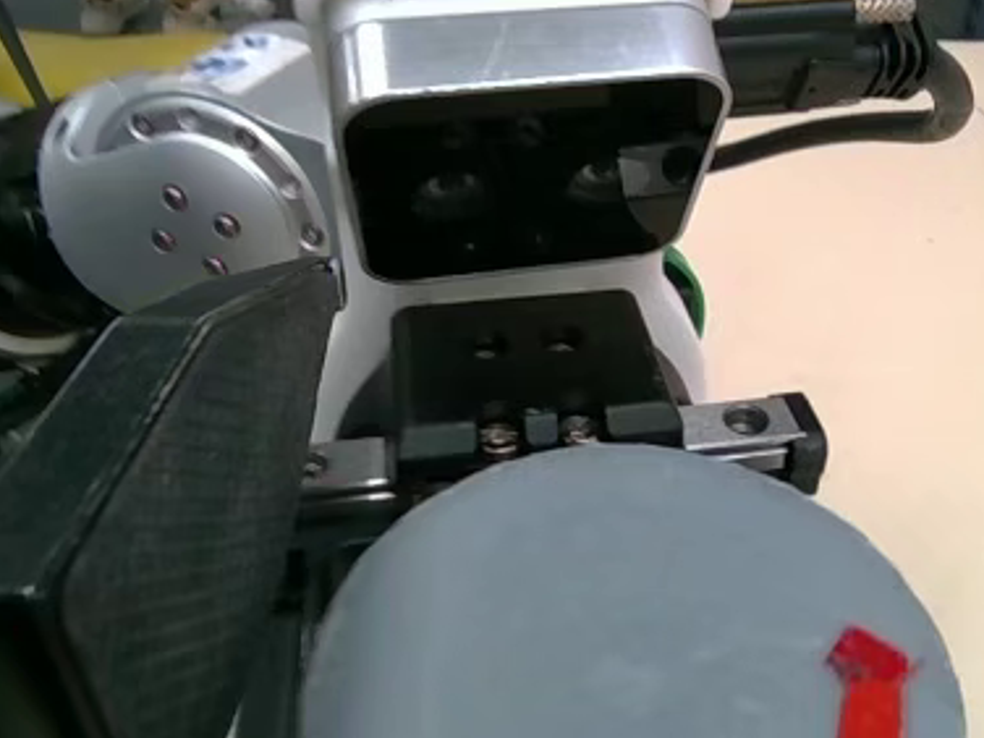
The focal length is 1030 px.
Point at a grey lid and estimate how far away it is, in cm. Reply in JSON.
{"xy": [574, 692], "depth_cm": 6.9}
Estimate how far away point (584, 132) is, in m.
0.112
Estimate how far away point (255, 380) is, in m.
0.077
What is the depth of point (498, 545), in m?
0.080
